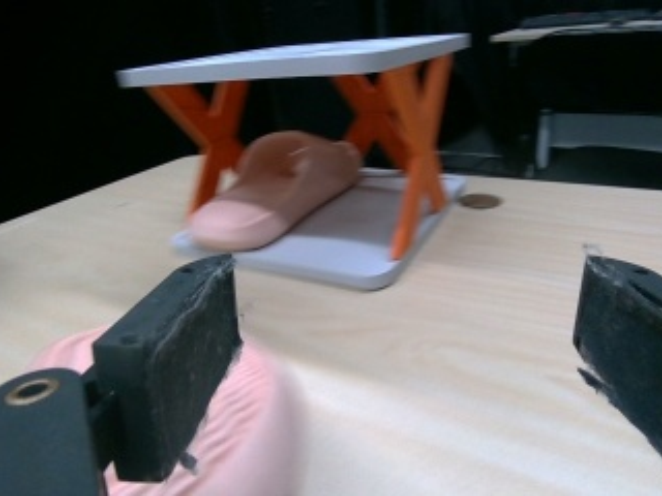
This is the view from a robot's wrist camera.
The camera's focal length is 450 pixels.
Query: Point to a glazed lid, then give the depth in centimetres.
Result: Glazed lid not found.
